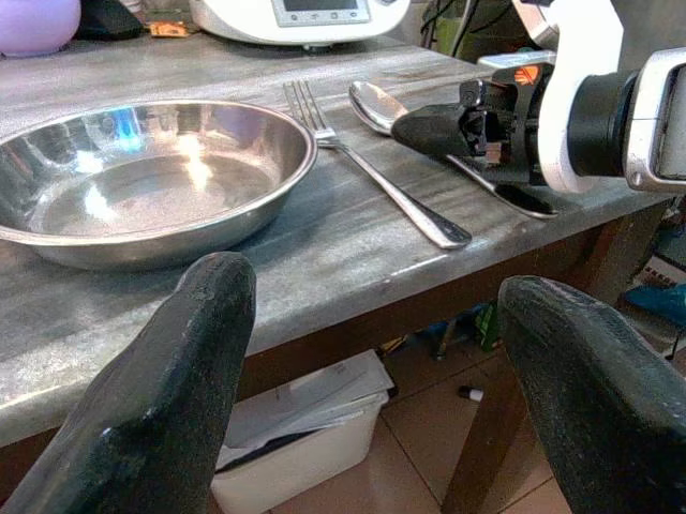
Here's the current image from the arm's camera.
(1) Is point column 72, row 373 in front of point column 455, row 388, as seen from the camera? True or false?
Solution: true
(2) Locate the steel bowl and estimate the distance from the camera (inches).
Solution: column 140, row 182, 9.7 in
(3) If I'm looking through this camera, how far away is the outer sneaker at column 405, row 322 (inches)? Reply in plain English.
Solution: I can't tell, because I don't see any outer sneaker.
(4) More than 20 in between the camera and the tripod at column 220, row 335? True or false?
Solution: This image doesn't seem to have a tripod in it.
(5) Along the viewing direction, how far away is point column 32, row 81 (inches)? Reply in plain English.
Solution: 16.8 in.
